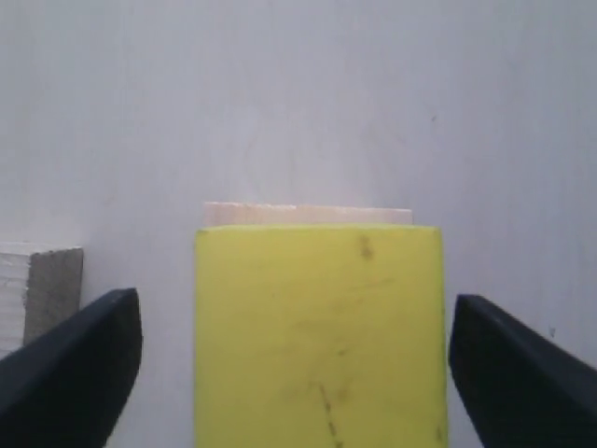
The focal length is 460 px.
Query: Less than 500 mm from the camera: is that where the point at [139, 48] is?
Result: yep
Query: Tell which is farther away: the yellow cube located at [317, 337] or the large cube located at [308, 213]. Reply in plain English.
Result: Of the yellow cube located at [317, 337] and the large cube located at [308, 213], the camera is farther from the large cube.
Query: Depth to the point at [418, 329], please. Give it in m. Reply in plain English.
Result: The distance between the lens and the point at [418, 329] is 0.106 m.
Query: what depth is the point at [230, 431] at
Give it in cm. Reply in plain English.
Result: From the lens, the point at [230, 431] is about 10.6 cm away.
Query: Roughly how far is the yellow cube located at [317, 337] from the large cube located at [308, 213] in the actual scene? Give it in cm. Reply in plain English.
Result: Measured in 3D, the distance from the yellow cube located at [317, 337] to the large cube located at [308, 213] is 7.3 cm.
